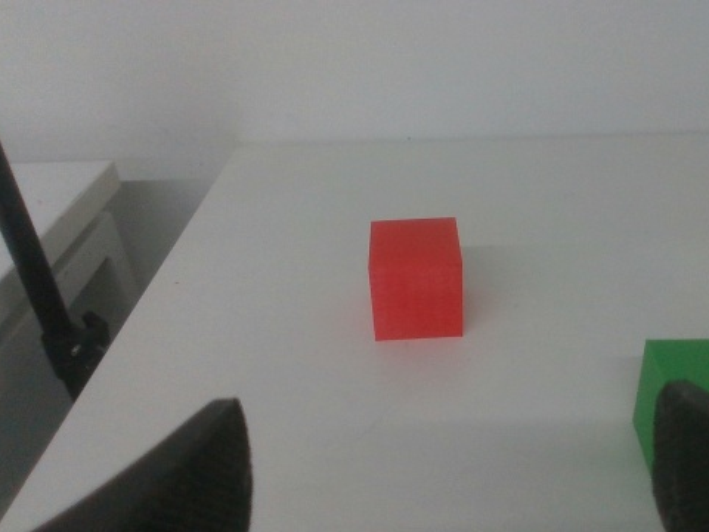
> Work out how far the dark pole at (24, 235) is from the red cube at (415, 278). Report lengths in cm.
Approximately 26.7 centimetres.
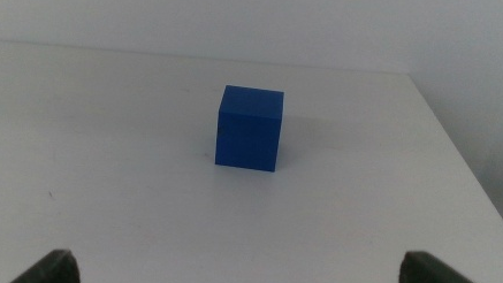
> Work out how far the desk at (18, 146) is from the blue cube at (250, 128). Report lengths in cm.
Approximately 19.7 centimetres.
